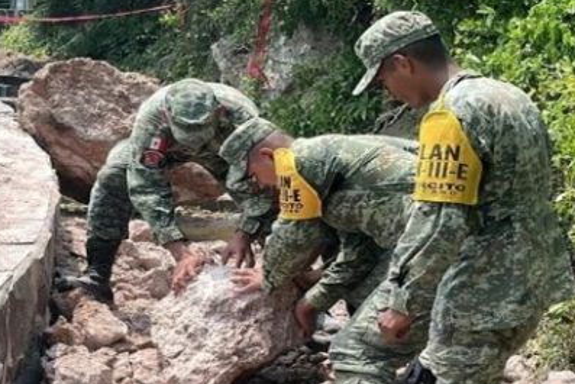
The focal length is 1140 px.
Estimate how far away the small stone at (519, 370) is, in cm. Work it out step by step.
Endpoints: (504, 370), (535, 369)
True size ≈ 13.4 cm
Size in the image = √((535 - 504)² + (370 - 369)²) = 31 px
Depth = focal length × true size / size in the image = 1140 × 13.4 / 31 = 492.8 cm
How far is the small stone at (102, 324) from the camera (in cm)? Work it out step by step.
Endpoints: (71, 327), (128, 327)
True size ≈ 24.2 cm
Size in the image = 128 - 71 = 57 px
Depth = focal length × true size / size in the image = 1140 × 24.2 / 57 = 484.0 cm
